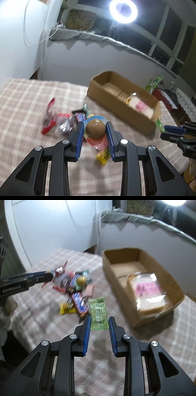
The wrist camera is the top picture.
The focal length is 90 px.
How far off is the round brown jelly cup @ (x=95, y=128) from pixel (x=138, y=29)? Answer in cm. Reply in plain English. A string stretched from pixel (x=138, y=29) to the round brown jelly cup @ (x=95, y=128) would measure 170.4 centimetres.
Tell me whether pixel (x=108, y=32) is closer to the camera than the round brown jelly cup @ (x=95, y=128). No
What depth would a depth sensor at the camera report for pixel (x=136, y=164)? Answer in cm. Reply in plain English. The distance from the camera to pixel (x=136, y=164) is 4.9 centimetres.
